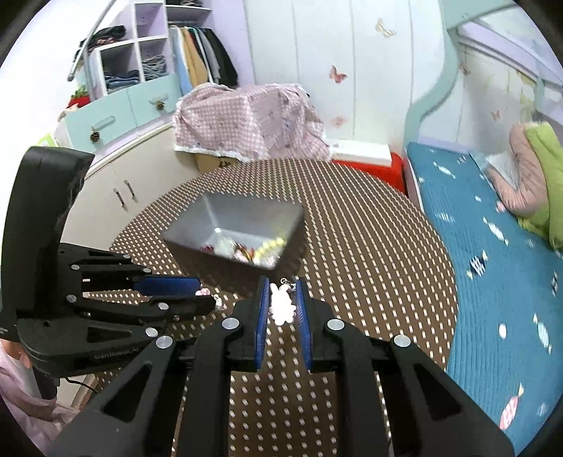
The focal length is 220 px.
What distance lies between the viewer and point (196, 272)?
23.9 cm

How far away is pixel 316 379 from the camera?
156mm

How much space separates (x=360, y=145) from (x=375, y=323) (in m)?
1.429

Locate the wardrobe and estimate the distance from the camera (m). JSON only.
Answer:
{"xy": [141, 70], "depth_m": 0.741}

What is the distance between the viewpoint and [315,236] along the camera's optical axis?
29.5cm

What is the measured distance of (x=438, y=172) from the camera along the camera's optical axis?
94.6 cm

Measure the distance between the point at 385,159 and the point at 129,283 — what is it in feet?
4.495

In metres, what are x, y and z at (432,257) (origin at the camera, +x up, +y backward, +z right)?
(-0.037, -0.236, 0.200)

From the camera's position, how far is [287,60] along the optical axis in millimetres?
1195

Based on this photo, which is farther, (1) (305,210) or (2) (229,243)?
(1) (305,210)

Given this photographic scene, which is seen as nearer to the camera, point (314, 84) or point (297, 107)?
point (297, 107)

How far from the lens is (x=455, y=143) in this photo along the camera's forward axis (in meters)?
1.096

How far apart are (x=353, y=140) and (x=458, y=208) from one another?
96.5 cm

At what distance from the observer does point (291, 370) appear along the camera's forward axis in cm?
16.6

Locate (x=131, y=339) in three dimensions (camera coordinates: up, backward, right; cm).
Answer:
(-5.4, -7.7, -7.3)

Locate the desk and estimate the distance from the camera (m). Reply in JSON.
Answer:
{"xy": [369, 246], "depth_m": 0.268}

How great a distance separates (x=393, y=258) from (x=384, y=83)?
1416 millimetres

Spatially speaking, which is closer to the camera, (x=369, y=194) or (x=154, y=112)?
(x=369, y=194)

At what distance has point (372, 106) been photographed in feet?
4.043
